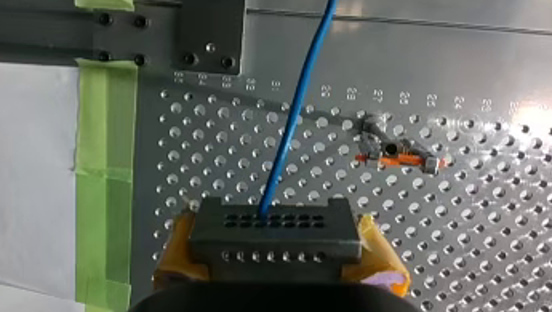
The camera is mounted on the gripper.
The straight-line distance between the surface at [540, 77] and the surface at [333, 72] is 150 mm.
The camera's distance to the surface at [549, 199] comes out to 375 mm.
The depth of the surface at [333, 72] is 376 mm.
In camera coordinates, the surface at [119, 104] has a depth of 399 mm.
Seen from the camera, the surface at [386, 23] lies at a depth of 366 mm.
